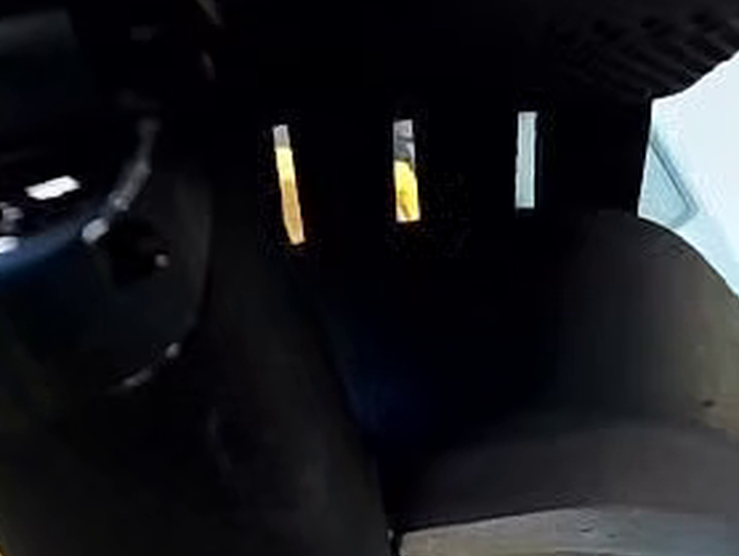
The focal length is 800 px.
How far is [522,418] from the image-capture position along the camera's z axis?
88mm

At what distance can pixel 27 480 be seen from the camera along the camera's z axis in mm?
63

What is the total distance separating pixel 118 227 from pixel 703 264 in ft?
0.279

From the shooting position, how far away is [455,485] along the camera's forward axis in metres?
0.086

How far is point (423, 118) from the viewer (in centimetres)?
8.4

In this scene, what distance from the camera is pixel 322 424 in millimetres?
71

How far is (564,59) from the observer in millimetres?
71

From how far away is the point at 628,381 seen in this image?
9.3 centimetres

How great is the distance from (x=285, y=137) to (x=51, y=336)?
4.0 centimetres

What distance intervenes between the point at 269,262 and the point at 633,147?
0.057 metres

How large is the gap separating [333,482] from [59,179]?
0.034m

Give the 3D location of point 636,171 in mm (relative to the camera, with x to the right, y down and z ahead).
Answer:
(34, -13, 107)

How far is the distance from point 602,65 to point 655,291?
4.0cm

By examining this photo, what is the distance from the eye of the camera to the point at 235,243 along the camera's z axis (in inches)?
2.53

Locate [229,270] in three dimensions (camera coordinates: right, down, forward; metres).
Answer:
(-0.011, 0.000, 0.063)

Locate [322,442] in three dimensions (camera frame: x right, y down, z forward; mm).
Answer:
(-4, 15, 71)

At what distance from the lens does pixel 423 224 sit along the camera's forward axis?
10.6cm

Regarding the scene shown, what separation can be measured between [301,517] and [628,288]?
55 mm
